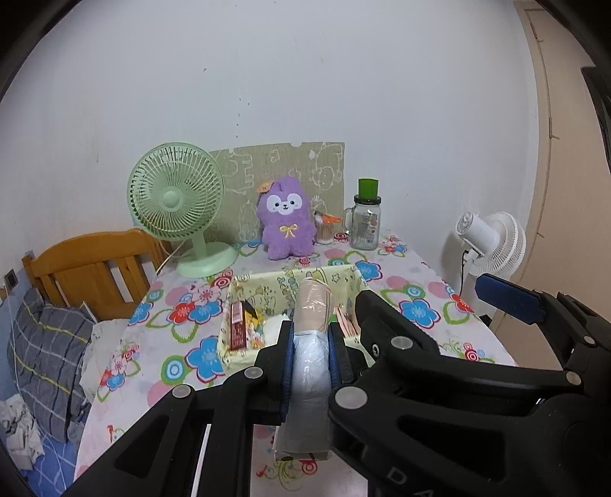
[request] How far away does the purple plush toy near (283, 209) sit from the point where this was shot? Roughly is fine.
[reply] It's about 58 centimetres away.
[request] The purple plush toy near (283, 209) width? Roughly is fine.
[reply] I'd estimate 12 centimetres.
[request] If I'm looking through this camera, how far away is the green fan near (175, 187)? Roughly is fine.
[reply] About 38 centimetres from the camera.
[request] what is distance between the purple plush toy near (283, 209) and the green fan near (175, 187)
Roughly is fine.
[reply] I'd say 27 centimetres.
